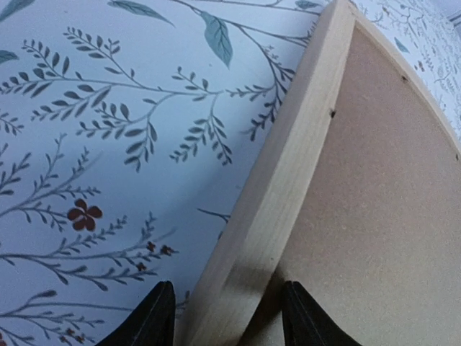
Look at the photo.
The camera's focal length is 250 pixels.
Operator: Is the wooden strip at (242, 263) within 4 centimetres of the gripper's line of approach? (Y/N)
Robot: Y
